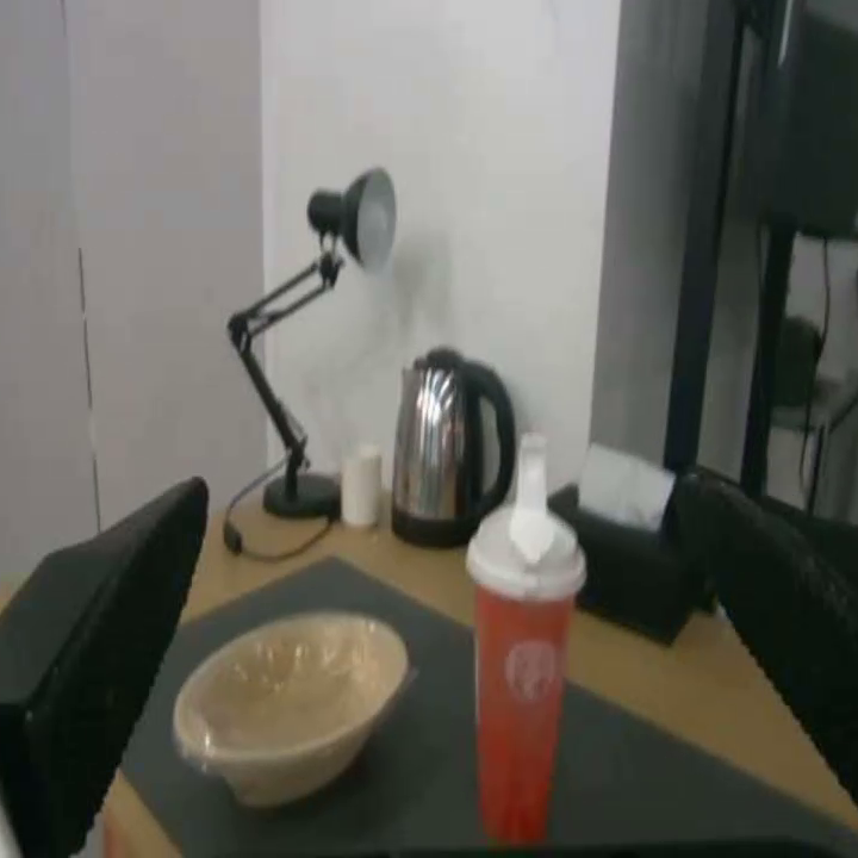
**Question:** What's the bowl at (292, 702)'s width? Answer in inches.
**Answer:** about 6.0 inches

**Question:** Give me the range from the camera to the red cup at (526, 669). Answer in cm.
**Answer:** about 42.3 centimeters

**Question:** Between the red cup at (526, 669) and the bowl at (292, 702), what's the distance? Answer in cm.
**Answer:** about 24.6 centimeters

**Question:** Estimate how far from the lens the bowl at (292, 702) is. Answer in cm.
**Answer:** about 55.7 centimeters

